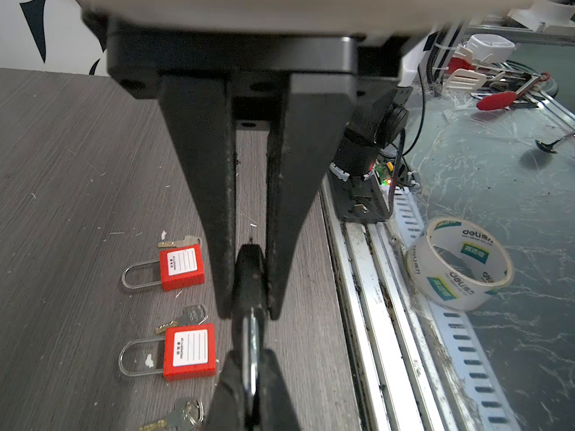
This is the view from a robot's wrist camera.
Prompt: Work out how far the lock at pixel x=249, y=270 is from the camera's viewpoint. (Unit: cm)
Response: 10.3 cm.

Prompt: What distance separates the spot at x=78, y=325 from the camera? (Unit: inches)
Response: 10.4 in.

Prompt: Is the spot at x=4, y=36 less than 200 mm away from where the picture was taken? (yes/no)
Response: No.

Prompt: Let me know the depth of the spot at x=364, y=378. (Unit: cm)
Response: 29.5 cm.

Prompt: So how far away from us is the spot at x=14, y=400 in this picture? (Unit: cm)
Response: 22.1 cm.

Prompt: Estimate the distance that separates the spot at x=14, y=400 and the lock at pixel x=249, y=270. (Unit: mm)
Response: 277 mm.

